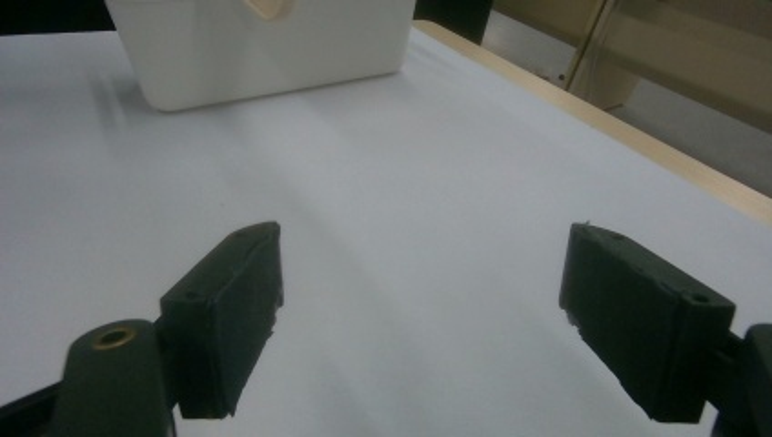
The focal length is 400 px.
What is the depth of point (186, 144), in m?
0.307
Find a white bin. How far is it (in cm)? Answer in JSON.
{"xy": [217, 50], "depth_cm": 31.9}
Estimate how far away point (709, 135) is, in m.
1.924
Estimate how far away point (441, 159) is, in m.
0.328
